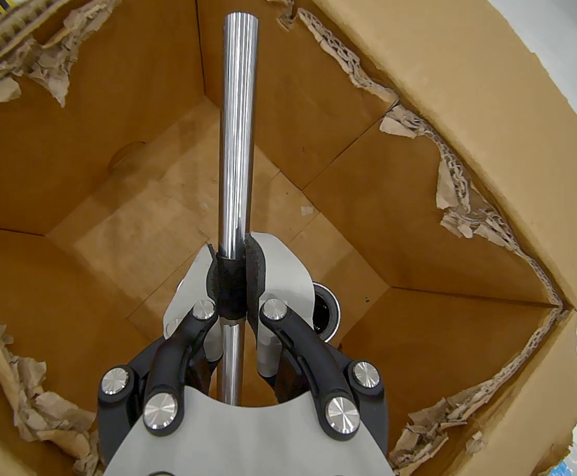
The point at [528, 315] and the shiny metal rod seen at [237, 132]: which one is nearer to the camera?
The shiny metal rod seen at [237, 132]

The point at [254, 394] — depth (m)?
~0.247 m

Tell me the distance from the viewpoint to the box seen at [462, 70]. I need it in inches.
~5.5 in

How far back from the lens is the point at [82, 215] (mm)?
~222 mm

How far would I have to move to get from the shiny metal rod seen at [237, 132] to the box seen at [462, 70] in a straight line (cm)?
~13.2 cm

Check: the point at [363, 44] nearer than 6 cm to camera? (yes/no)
No

